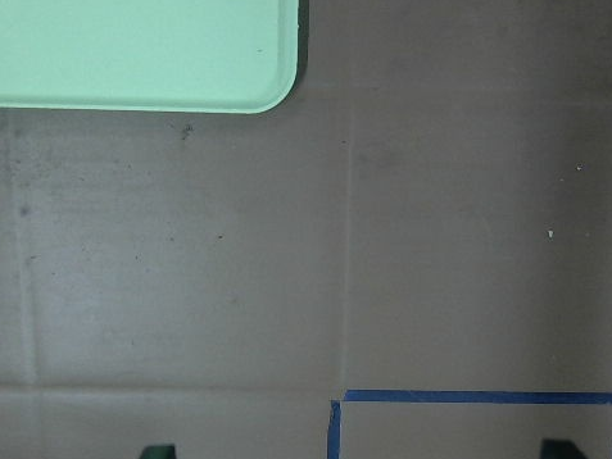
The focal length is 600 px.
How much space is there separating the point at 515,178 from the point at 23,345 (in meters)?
0.404

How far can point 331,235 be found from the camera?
0.456 m

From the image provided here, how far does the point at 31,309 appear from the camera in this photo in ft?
1.537

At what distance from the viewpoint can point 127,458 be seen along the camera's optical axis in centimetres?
49.0

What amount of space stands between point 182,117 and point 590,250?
0.325 m

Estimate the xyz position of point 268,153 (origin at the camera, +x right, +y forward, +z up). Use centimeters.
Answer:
(-2.8, 44.6, 5.7)

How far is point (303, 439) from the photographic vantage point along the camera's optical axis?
0.485m

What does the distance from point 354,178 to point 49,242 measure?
0.238 meters

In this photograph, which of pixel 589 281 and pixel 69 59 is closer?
pixel 69 59

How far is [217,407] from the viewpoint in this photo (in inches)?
18.95

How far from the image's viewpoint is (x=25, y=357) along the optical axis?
0.475 m

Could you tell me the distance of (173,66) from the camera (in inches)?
17.07

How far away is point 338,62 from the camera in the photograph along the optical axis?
43.4 cm

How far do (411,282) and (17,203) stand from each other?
30.7 cm

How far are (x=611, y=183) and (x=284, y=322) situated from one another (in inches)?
10.63

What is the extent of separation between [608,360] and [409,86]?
270mm

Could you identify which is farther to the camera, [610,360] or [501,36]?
[610,360]

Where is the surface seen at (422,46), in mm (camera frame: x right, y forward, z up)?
(84, 432, 131)

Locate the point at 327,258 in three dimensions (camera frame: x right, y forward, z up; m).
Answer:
(0.017, 0.459, -0.022)

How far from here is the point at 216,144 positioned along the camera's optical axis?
0.445m

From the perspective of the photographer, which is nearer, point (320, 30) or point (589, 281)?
point (320, 30)
